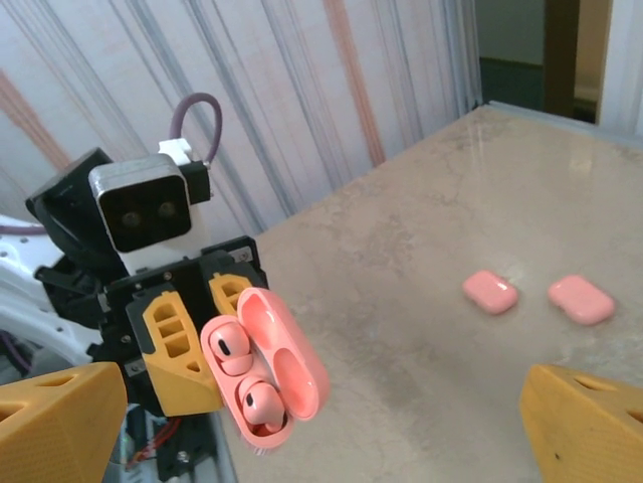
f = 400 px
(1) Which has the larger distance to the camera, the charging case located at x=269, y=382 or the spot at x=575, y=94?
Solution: spot at x=575, y=94
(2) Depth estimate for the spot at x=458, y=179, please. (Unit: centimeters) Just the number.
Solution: 67.7
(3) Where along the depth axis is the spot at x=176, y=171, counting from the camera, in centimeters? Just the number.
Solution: 20.1
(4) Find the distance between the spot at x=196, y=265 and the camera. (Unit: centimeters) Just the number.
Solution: 23.2
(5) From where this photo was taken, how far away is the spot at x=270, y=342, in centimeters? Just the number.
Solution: 16.5
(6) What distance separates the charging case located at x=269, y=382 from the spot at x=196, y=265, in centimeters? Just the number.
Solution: 9.8
